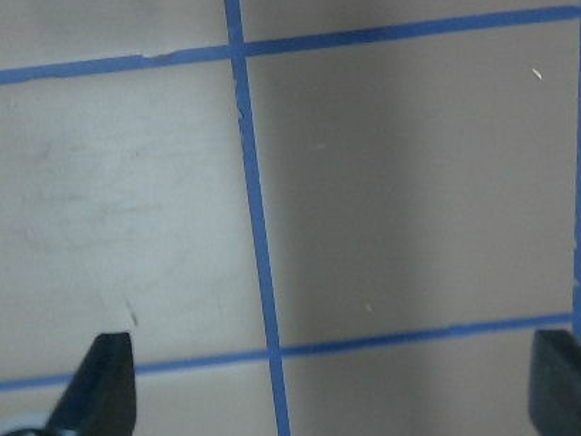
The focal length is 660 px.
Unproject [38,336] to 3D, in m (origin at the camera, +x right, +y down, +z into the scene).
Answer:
(-0.193, 0.090, 0.511)

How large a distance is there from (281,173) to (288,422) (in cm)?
21.2

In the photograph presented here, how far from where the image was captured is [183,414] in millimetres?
542

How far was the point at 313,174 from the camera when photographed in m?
0.479

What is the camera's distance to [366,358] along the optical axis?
0.534 m

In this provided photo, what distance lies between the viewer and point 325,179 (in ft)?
1.577

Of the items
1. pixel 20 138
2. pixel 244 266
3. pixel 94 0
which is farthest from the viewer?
pixel 244 266

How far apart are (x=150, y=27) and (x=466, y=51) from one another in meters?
0.217

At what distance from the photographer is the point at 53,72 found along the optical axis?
1.457ft

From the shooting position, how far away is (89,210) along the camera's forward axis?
47.9cm

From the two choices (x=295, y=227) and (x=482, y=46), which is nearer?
(x=482, y=46)

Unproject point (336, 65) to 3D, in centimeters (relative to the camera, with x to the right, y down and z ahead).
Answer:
(3.2, -10.5, 45.3)

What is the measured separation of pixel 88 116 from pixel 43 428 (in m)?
0.376

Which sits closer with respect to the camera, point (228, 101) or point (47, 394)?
point (228, 101)

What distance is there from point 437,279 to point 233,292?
0.156 meters

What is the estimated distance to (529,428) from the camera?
56.5cm

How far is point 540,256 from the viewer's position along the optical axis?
51.1 cm

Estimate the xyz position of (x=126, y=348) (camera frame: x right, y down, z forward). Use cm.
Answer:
(-3.4, 2.7, 13.8)

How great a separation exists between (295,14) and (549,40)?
177 mm

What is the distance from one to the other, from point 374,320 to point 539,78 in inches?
8.55

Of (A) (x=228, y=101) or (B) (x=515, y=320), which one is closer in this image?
(A) (x=228, y=101)

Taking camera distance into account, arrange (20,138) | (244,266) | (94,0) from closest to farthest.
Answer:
(94,0) < (20,138) < (244,266)

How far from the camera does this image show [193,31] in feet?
1.444
